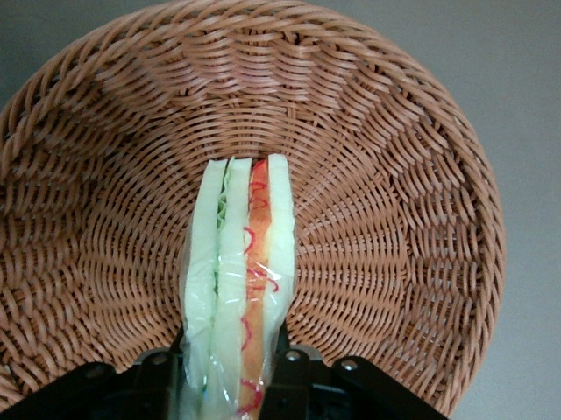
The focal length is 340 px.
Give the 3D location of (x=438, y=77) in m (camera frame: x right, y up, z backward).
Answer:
(0.107, 0.094, -0.232)

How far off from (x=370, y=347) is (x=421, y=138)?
14.5 centimetres

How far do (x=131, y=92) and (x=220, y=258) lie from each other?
0.346ft

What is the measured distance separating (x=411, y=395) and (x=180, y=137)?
0.181 meters

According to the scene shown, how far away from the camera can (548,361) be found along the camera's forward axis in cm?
26.5

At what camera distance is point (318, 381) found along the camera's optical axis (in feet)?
0.345

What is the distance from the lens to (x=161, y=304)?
0.714 ft

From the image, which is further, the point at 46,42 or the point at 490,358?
the point at 490,358

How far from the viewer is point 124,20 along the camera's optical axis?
0.518 ft

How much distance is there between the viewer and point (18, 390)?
18.0 cm

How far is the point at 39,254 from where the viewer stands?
0.631 ft

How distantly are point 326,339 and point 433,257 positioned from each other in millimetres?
90

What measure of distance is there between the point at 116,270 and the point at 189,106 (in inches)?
4.46

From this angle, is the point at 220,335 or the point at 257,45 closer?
the point at 220,335

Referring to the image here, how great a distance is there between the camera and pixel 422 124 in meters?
0.187

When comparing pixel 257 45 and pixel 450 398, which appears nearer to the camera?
pixel 257 45

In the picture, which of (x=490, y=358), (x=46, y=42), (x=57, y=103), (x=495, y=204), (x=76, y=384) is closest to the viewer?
(x=76, y=384)

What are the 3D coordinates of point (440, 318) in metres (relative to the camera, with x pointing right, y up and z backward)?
(0.100, -0.066, -0.214)

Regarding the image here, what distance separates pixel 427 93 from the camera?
0.178 meters

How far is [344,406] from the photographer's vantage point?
104mm

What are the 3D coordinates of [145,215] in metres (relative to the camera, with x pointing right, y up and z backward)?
(-0.086, -0.001, -0.212)

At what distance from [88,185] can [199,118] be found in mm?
79

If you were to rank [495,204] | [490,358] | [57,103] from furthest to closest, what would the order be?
1. [490,358]
2. [495,204]
3. [57,103]
